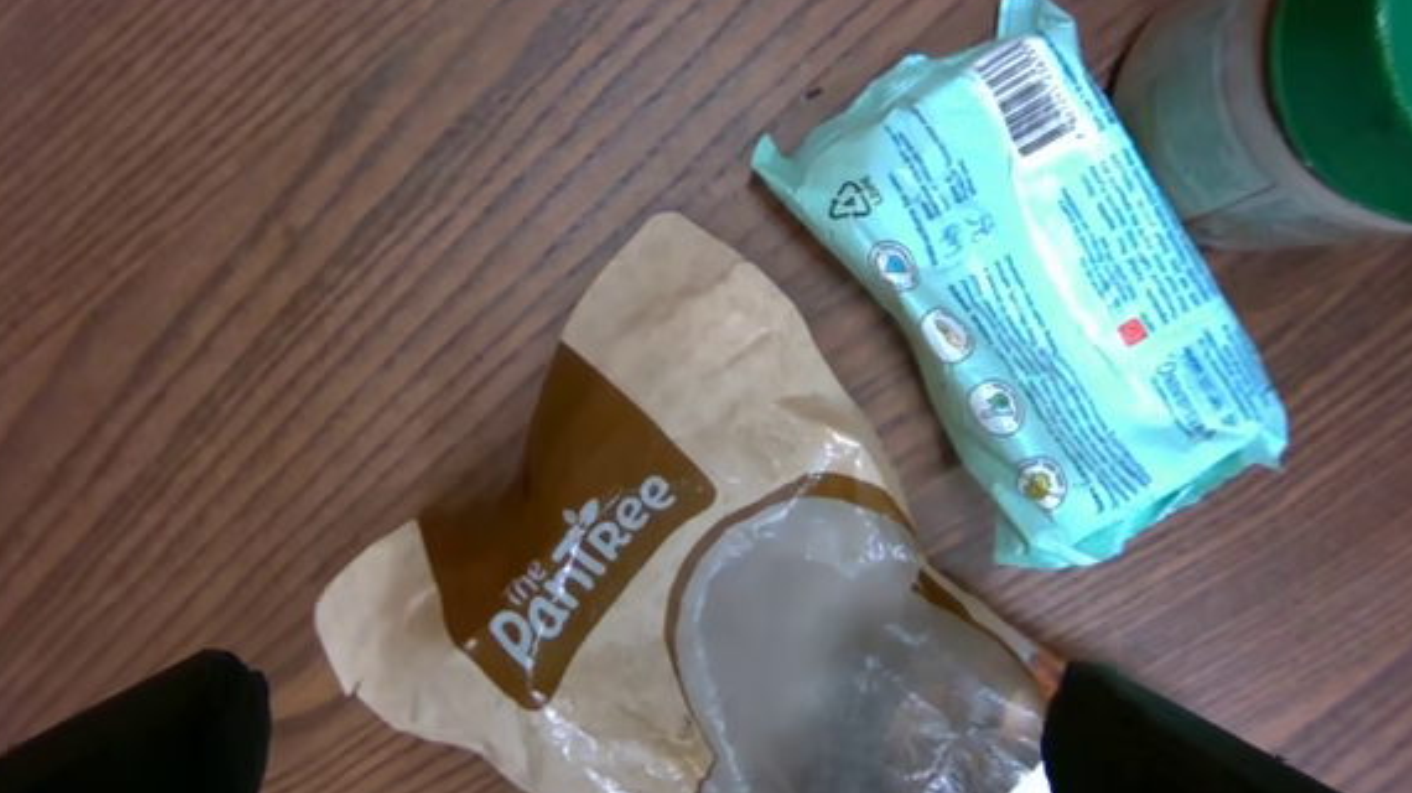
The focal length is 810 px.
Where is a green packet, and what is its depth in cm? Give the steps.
Location: (969, 187)
Opposite edges: (897, 65), (1164, 517)
Span in the image = sqrt((1164 - 897)^2 + (517 - 65)^2) = 525 px
Actual span ≈ 12.4 cm
Distance from the camera = focal length * actual span / span in the image = 810 * 12.4 / 525 = 19.1 cm
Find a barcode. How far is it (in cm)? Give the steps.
Location: (1019, 78)
Opposite edges: (1005, 49), (1051, 139)
Span in the image = sqrt((1051 - 1005)^2 + (139 - 49)^2) = 101 px
Actual span ≈ 2.3 cm
Distance from the camera = focal length * actual span / span in the image = 810 * 2.3 / 101 = 18.4 cm
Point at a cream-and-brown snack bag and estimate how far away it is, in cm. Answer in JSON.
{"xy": [672, 628], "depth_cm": 20.3}
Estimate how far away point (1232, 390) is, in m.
0.182
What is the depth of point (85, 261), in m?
0.227
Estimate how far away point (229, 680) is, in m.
0.088
